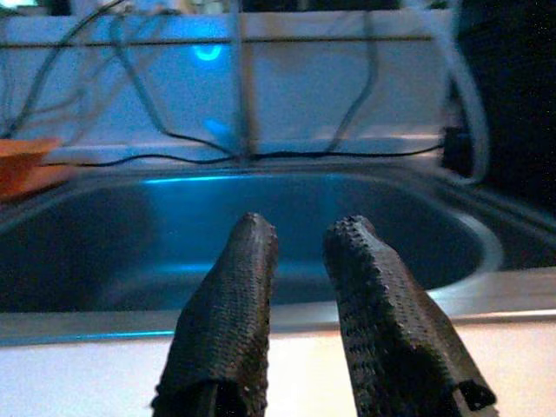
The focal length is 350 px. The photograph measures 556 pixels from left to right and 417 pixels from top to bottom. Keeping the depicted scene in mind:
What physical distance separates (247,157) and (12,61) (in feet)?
1.281

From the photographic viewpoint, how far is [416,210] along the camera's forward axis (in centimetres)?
41.4

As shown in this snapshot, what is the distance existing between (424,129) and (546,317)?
0.471m

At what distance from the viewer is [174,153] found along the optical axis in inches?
23.31

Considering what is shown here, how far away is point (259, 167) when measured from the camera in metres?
0.547

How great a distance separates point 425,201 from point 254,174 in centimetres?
25.2

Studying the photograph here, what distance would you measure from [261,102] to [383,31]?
219mm

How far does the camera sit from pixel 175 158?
23.25 inches

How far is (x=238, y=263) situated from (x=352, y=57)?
1.807 feet

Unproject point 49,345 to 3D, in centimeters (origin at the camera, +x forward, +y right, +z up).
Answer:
(16.5, -11.1, -6.9)

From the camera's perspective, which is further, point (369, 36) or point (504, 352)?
point (369, 36)

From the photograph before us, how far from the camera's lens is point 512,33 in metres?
0.358

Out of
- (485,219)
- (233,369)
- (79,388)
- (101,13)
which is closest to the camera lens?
(233,369)

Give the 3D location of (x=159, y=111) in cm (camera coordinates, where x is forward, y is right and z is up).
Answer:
(57.7, -19.8, 15.3)

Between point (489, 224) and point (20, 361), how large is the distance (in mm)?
361

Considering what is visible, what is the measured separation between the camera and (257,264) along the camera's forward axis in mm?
75

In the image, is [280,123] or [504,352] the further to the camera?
[280,123]

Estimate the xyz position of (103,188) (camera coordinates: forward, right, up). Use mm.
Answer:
(494, -250, 21)

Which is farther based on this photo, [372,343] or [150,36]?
[150,36]

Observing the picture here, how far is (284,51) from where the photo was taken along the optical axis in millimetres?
546

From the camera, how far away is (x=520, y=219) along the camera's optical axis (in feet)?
1.071

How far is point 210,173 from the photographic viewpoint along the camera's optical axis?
0.535 metres

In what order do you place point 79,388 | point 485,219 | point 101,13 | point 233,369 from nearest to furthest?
point 233,369
point 79,388
point 485,219
point 101,13
